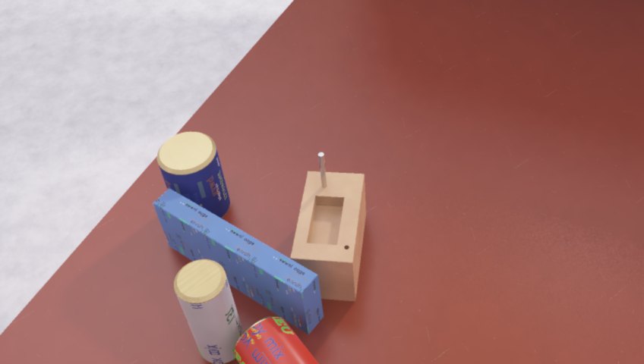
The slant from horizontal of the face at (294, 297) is 90 deg.
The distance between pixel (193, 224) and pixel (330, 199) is 165 mm.
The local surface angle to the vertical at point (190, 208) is 90 deg.
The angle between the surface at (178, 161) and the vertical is 90 deg.
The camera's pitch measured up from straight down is 42 deg.
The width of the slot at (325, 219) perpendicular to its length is 35 mm.
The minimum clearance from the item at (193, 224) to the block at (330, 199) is 4 mm.
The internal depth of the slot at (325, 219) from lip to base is 18 mm.
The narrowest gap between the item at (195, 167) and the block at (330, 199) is 113 mm.
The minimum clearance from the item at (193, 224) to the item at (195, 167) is 8 mm.
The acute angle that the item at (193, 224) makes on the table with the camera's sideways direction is 37 deg.
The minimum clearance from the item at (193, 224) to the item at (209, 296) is 39 mm.
